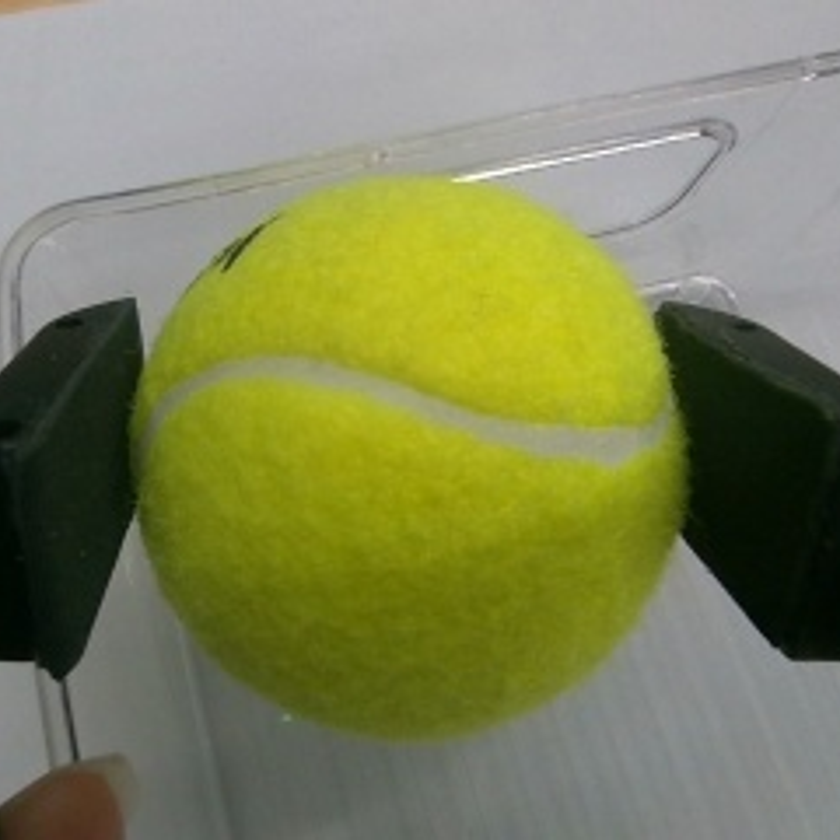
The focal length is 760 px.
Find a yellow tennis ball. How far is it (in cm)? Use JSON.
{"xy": [411, 456], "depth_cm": 7.6}
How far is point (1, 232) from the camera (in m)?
0.189
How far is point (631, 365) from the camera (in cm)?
8.6
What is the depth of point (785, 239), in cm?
19.7
